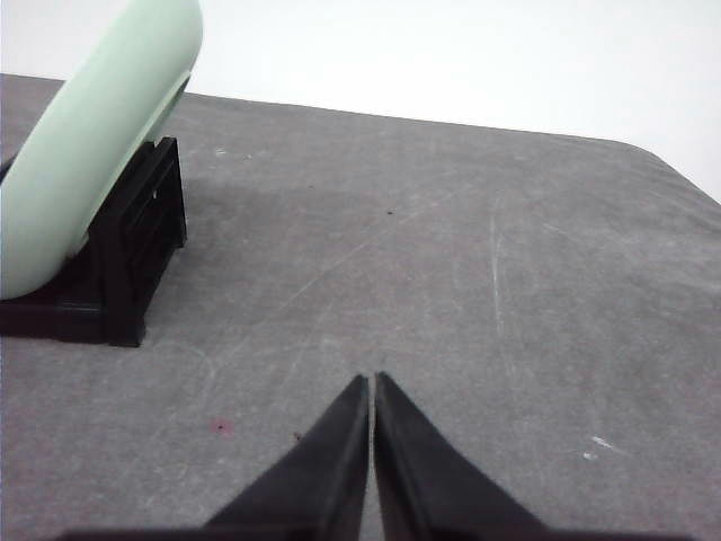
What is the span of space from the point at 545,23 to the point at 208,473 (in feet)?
2.095

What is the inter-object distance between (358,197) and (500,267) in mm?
150

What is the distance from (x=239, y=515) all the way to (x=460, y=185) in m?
0.485

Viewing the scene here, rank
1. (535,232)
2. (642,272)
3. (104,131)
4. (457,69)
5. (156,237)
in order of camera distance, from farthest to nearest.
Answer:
(457,69), (535,232), (642,272), (156,237), (104,131)

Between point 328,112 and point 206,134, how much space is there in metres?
0.187

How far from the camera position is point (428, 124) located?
2.258ft

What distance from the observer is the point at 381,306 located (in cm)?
33.9

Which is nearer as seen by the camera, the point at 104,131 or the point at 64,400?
the point at 104,131

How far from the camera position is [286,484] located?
0.076 meters

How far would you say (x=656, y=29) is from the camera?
2.092 ft

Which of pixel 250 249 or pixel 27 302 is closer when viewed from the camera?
pixel 27 302

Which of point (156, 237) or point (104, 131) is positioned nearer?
point (104, 131)

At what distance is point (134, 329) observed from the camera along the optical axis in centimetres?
27.8

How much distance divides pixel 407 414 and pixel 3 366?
25.2 centimetres

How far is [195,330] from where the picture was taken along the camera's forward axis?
300mm

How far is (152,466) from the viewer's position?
0.738ft

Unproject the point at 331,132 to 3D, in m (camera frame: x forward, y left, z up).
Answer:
(0.613, 0.046, 0.164)

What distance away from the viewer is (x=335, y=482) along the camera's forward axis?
0.077 m

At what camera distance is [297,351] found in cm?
29.5

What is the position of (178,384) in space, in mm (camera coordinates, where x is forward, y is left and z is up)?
(264, 99, -60)

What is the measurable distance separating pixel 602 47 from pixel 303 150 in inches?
16.03

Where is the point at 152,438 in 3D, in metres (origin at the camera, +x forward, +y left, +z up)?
(0.236, 0.100, -0.078)

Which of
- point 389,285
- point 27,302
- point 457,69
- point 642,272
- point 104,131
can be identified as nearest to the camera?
point 104,131
